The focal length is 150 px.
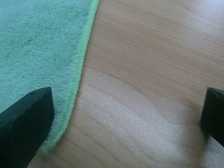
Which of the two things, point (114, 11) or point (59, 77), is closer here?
point (59, 77)

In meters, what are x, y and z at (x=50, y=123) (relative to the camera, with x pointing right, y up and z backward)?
(-0.033, -0.021, -0.080)

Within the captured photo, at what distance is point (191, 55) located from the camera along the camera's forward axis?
11.8 cm

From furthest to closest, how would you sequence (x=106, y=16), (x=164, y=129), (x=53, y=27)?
(x=106, y=16)
(x=53, y=27)
(x=164, y=129)

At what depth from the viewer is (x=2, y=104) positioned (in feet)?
0.289

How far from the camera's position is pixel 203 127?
0.093m

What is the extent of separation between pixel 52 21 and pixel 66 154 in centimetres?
9.6

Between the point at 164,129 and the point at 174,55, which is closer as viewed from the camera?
the point at 164,129

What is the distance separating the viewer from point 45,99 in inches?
2.99

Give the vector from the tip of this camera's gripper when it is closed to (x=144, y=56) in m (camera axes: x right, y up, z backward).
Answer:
(0.015, 0.028, -0.005)

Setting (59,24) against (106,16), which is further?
(106,16)

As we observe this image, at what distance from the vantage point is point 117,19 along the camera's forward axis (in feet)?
0.446

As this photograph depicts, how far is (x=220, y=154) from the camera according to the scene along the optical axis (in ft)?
0.284

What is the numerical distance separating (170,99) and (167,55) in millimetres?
36

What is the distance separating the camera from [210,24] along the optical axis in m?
0.131

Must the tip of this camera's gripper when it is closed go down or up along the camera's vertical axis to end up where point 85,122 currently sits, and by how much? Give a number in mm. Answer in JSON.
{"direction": "down", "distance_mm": 18}

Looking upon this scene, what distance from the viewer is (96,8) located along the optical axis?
139 millimetres

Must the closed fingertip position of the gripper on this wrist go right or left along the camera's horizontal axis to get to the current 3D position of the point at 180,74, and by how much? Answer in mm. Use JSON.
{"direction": "right", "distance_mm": 40}

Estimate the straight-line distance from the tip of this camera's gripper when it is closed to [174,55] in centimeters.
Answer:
4.8

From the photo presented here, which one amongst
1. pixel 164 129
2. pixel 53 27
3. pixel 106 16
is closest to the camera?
pixel 164 129

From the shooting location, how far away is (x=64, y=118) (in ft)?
0.313

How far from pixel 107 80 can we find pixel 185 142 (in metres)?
0.063

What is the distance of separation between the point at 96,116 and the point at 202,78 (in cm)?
8.0

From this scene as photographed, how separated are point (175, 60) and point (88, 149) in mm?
88

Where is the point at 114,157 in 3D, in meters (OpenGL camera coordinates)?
(0.001, -0.042, -0.087)

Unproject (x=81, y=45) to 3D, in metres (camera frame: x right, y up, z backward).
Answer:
(-0.024, 0.030, -0.120)

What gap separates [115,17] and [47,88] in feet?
0.300
